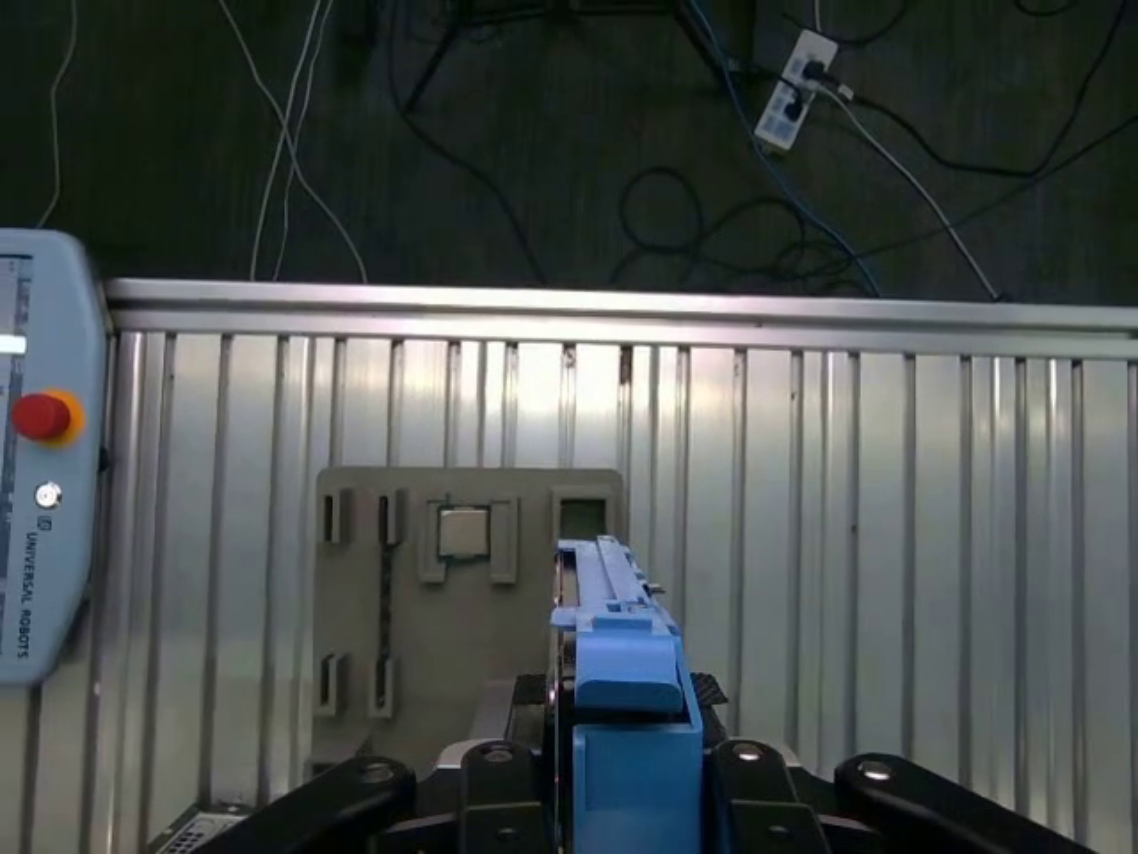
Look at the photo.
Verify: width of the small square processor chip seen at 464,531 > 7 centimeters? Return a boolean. false
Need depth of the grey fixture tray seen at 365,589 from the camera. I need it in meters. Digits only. 0.475
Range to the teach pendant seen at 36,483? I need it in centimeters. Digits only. 45.1
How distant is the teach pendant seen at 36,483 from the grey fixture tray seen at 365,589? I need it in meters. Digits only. 0.221
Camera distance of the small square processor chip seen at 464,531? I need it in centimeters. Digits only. 46.9
